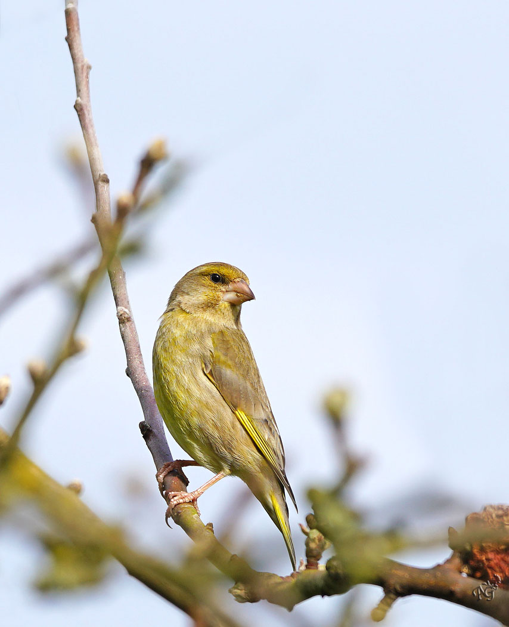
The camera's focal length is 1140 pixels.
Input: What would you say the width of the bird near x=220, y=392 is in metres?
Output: Around 0.046 m.
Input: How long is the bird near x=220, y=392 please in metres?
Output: Around 0.138 m.
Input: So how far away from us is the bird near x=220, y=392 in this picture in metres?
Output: Around 0.505 m.
